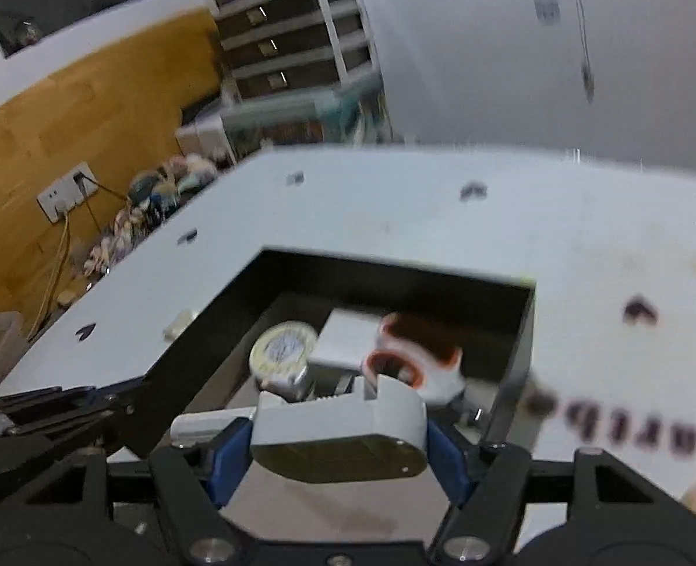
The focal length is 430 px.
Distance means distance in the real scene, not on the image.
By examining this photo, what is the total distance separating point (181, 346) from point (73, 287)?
2.978 feet

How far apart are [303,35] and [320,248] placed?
2.362ft

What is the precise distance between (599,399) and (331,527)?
0.175m

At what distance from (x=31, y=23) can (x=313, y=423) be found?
1294 millimetres

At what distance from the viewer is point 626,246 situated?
31.8cm

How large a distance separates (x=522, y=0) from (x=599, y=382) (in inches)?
36.34

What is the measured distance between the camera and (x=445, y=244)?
0.384m

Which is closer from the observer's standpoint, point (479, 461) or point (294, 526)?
point (479, 461)

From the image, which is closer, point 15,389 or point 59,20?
point 15,389

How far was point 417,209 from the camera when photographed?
442 mm

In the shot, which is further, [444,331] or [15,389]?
[15,389]

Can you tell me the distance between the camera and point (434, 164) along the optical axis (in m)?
0.513

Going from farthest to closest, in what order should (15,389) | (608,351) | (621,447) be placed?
(15,389), (608,351), (621,447)

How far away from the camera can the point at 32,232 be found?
875 millimetres

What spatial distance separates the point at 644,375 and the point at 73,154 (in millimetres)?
1220

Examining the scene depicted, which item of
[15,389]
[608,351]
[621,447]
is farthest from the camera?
[15,389]

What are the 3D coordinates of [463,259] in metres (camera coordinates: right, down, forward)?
(0.098, -0.021, 0.361)

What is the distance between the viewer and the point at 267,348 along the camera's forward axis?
30.6 cm

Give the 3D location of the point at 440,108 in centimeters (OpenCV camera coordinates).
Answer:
(24.6, -46.9, 107.8)

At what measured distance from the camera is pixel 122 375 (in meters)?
0.353

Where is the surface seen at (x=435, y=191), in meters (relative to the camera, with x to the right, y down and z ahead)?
(0.095, -0.101, 0.462)

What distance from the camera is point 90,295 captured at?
0.498m

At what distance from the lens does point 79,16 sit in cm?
89.6
